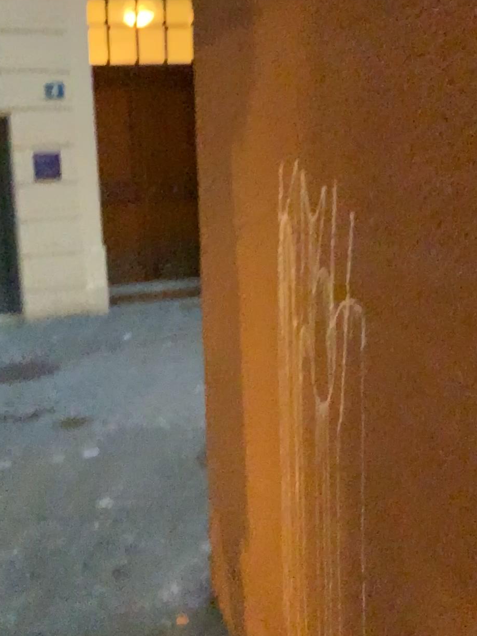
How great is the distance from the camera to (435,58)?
1.30 meters

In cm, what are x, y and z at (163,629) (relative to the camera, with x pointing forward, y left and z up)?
(300, 27, -112)

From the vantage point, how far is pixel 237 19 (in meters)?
2.24

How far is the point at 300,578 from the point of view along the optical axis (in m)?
2.14

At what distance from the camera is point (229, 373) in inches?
102

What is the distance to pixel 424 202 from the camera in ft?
4.50

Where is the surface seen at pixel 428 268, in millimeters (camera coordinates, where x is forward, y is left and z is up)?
(1379, -310, 82)

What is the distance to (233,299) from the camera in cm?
249

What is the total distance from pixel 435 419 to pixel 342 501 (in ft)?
1.57

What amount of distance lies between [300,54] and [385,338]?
695mm

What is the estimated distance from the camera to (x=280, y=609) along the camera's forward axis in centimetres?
233

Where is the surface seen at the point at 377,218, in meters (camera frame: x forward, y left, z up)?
(1.54, -0.26, 0.18)

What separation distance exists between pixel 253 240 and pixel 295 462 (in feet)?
2.01

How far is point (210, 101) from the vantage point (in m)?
2.50

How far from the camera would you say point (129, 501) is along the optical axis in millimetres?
4124

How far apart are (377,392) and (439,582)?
36 cm
